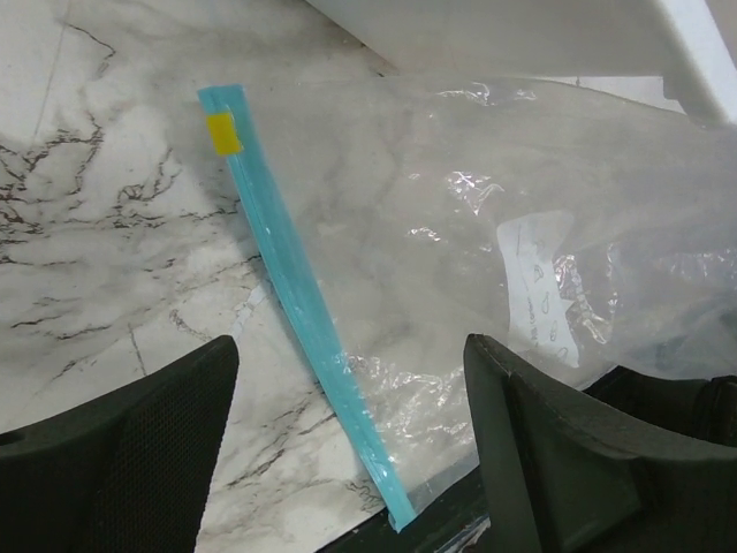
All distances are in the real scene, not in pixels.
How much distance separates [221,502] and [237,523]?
0.054 feet

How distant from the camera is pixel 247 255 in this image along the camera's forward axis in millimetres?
213

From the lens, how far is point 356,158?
24.0cm

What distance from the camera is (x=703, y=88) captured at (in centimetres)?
12.8

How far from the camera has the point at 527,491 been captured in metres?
0.094

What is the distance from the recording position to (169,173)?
0.187 meters

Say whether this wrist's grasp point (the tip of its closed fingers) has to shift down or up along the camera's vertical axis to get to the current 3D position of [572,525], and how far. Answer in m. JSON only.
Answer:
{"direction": "down", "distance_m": 0.017}

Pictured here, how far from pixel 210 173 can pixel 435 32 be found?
0.100 m

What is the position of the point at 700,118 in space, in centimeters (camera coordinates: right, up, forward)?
(9.6, 4.6, 14.2)

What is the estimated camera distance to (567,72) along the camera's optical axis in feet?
0.538

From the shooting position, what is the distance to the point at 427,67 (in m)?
0.217

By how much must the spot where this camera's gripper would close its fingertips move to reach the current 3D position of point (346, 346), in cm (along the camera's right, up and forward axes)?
(-0.6, -1.6, 10.9)

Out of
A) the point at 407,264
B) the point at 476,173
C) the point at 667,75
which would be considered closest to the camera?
the point at 667,75

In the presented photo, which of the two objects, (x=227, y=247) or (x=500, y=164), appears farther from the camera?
(x=500, y=164)

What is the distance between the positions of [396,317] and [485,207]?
0.089m

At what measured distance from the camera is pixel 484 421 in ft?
0.425

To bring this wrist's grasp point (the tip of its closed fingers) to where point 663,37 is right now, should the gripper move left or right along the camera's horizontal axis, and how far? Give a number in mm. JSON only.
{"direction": "right", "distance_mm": 73}

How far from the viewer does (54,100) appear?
16.1 centimetres

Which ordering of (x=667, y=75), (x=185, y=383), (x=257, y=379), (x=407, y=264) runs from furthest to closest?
1. (x=407, y=264)
2. (x=257, y=379)
3. (x=667, y=75)
4. (x=185, y=383)

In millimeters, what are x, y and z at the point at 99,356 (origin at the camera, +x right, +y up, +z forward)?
(-99, -29, 183)

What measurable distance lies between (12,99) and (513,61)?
16.3cm

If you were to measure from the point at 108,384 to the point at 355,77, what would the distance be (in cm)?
16.7

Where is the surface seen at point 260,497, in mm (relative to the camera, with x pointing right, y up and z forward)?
(-52, -107, 240)

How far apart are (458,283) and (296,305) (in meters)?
0.116

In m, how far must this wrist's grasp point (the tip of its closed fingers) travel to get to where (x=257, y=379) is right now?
0.095

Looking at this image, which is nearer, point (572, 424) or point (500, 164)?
point (572, 424)

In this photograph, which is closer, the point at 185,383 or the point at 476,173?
the point at 185,383
